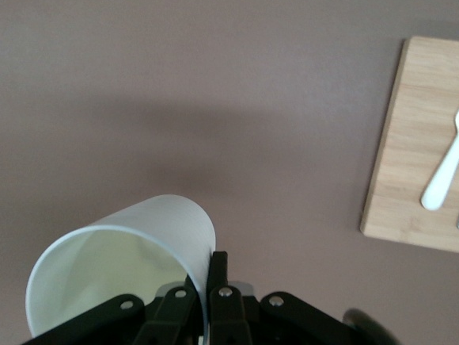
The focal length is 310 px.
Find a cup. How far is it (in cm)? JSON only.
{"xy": [144, 247], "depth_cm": 19.5}
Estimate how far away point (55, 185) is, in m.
0.420
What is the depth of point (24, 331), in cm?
46.7
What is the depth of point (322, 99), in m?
0.364
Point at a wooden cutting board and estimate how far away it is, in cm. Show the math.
Pixel: (439, 70)
Edge pixels: (420, 245), (445, 40)
Span in the image = √((445 - 420)² + (245 - 40)²) = 207 px
Real span ≈ 23.8 cm
Depth = focal length × real span / span in the image = 310 × 23.8 / 207 = 35.6 cm
